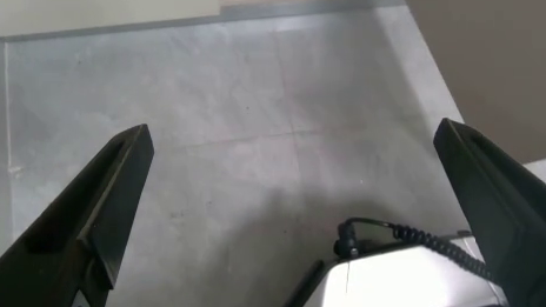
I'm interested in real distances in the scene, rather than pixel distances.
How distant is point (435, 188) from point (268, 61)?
0.445m

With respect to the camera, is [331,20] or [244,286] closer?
[244,286]

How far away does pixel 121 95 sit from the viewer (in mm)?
755

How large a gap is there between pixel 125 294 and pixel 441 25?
0.747 m

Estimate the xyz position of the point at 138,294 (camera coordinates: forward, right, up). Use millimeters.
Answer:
(695, -246, -257)

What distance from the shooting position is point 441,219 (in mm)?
808

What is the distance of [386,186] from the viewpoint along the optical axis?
2.633 feet

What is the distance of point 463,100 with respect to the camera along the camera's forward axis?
0.694 meters

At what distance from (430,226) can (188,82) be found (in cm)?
57.8

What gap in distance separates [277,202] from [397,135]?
0.297 m

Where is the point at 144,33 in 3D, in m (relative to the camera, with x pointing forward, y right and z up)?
(0.789, -0.267, 0.249)

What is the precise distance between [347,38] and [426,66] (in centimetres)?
19.0

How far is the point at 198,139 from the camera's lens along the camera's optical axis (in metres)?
0.764

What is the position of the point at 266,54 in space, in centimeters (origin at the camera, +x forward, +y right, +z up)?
(82.0, -1.5, 21.1)

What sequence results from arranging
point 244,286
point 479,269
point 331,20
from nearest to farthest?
1. point 479,269
2. point 244,286
3. point 331,20

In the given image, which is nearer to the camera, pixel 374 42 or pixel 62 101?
pixel 62 101

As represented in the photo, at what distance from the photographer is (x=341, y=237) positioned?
1.846ft

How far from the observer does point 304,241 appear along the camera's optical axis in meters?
0.757

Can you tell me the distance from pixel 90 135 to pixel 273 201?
377 millimetres

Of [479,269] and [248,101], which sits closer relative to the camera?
[479,269]

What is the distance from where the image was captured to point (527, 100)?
22.51 inches

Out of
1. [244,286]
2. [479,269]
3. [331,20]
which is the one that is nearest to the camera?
[479,269]

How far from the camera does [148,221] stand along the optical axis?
0.721 meters
